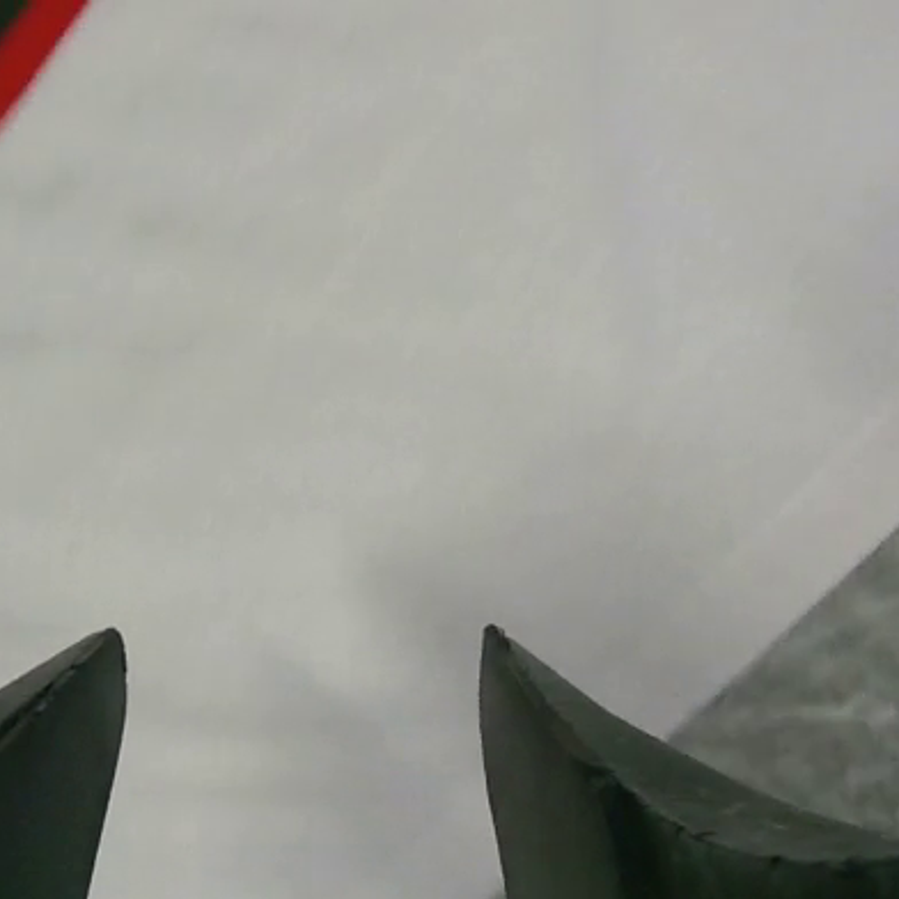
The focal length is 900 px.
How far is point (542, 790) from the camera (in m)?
0.101
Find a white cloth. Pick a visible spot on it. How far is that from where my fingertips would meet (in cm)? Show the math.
Where the fingertips would meet: at (297, 657), depth ≈ 14.9 cm
White cloth: at (340, 333), depth ≈ 21.1 cm
Ahead = object depth - fingertip depth = 21.1 - 14.9 = 6.2 cm
Right of the fingertips ≈ 0.8 cm
Down from the fingertips ≈ -6.8 cm
Total distance = √(ahead² + right² + down²) = √(6.2² + 0.8² + (-6.8)²) = 9.2 cm
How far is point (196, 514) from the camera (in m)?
0.224
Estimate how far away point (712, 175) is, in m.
0.198
